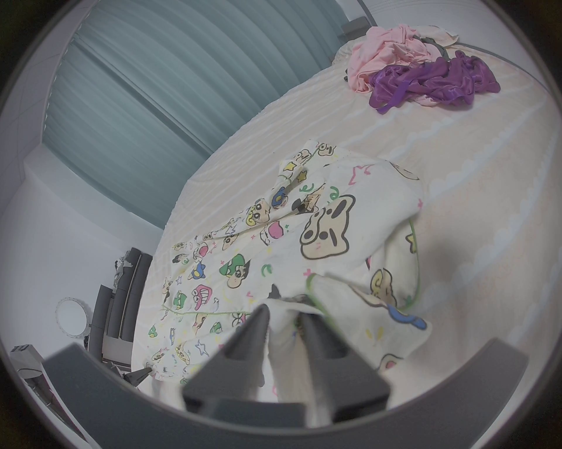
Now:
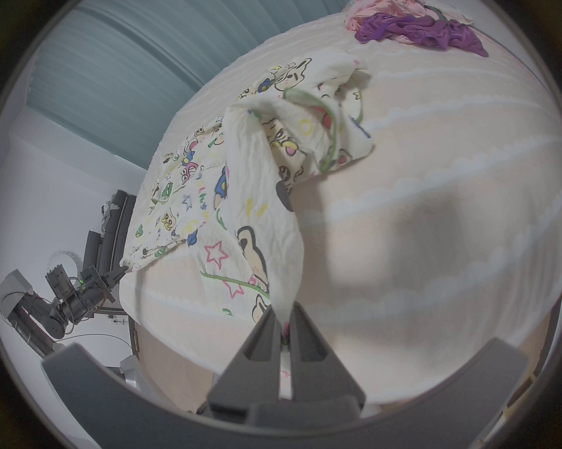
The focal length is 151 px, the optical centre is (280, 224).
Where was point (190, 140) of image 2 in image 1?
[200, 243]
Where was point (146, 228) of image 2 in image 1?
[160, 332]
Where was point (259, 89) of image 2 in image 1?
[273, 203]
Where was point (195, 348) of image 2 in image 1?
out of view
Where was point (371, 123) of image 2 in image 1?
[430, 296]
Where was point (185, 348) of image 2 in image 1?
out of view
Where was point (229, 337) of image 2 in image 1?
out of view
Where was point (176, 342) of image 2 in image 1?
out of view
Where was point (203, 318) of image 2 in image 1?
out of view
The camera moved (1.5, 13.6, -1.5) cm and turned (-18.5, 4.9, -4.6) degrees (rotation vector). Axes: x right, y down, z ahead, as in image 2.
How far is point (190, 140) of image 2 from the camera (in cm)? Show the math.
Same point in image 1: (200, 243)
Lens distortion: too large to triangulate
Estimated depth ≈ 31.1 cm
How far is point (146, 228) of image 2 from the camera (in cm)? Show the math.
Same point in image 1: (160, 332)
Lens distortion: too large to triangulate
Estimated depth ≈ 32.4 cm
